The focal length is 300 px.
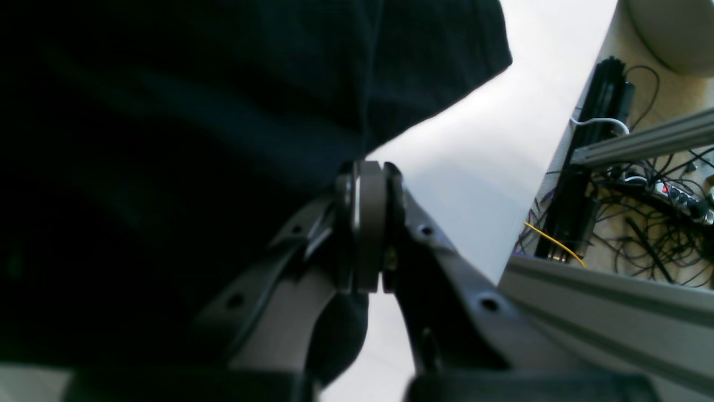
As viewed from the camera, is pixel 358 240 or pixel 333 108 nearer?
pixel 358 240

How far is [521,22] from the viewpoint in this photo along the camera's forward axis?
0.191 m

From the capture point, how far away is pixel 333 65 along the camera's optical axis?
6.52 inches

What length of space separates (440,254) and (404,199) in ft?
0.088

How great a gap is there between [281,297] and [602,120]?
1.387 metres

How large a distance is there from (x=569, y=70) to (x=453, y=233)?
0.133 meters

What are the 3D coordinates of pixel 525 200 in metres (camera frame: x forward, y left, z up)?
(0.188, -0.101, 0.002)

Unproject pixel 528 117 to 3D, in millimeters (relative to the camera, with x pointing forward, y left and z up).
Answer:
(190, -104, 55)

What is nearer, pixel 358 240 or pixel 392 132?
pixel 358 240

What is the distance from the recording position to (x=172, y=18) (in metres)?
0.148

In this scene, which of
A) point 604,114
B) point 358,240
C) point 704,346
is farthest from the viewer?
point 604,114

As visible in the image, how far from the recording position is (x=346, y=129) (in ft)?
0.552

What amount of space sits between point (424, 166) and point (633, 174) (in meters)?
1.289

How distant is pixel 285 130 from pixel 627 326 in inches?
8.84

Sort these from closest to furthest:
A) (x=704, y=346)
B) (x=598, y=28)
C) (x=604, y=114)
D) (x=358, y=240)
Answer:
(x=358, y=240)
(x=704, y=346)
(x=598, y=28)
(x=604, y=114)

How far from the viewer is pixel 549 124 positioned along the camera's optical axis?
0.631 feet

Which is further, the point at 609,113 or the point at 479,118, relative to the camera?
the point at 609,113

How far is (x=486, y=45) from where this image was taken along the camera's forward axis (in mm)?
186

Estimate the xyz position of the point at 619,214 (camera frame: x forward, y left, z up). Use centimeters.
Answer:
(110.5, -94.5, -3.7)

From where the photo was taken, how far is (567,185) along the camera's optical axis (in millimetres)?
1056

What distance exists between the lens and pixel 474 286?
0.064m

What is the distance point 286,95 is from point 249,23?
0.041 metres

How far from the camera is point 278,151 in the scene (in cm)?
15.5
